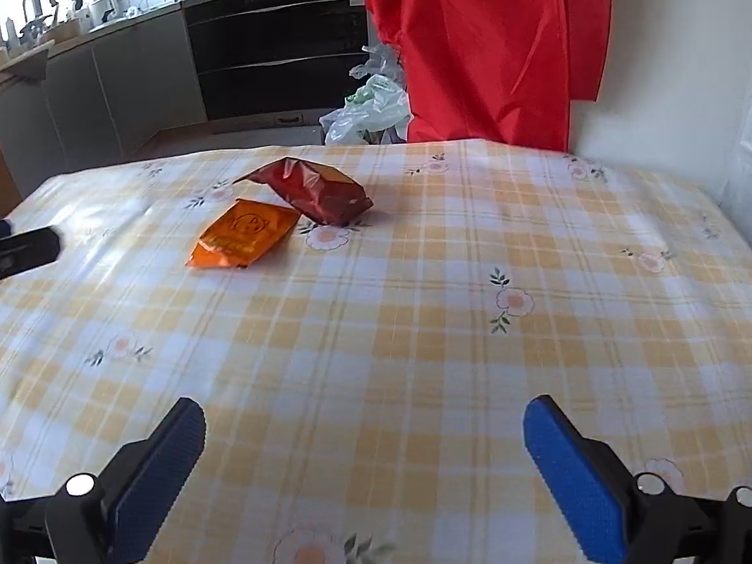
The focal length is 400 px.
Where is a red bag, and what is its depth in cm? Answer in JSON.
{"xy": [319, 188], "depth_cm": 34.1}
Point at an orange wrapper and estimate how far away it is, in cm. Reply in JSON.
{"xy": [243, 234], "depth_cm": 36.5}
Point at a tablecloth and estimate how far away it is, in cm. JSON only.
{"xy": [494, 362], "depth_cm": 25.8}
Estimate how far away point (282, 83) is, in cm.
176.4
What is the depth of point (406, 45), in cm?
41.1
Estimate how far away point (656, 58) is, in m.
0.351
